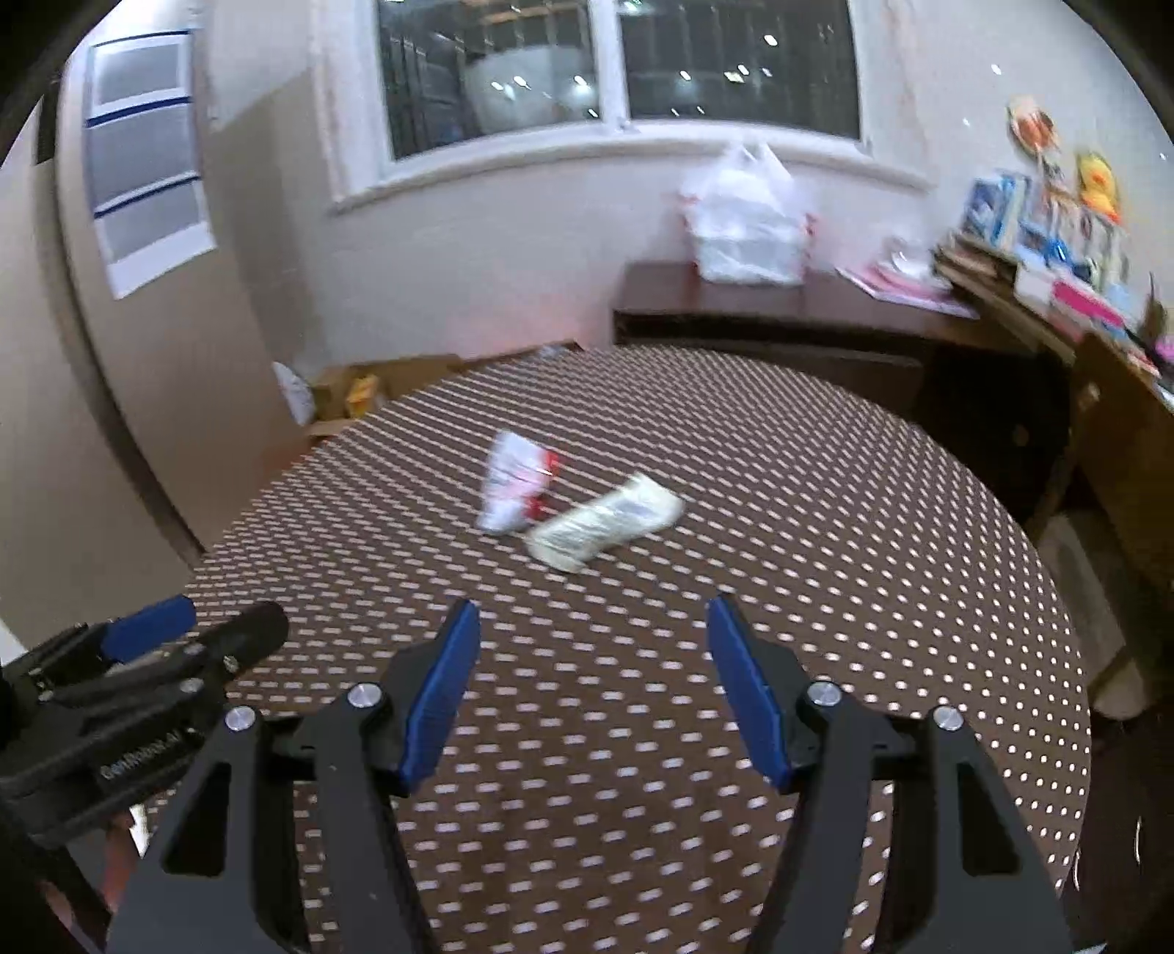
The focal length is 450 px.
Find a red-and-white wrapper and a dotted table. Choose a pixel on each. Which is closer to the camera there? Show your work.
Red-and-white wrapper: at (514, 478), depth ~ 24.9 cm
Dotted table: at (844, 588), depth ~ 18.5 cm
Compare the depths: 18.5 < 24.9
Closer: dotted table
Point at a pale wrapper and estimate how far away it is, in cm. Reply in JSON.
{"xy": [606, 523], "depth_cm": 23.1}
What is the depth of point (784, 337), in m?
0.663
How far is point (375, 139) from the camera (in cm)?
88.5
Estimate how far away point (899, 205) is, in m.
0.743
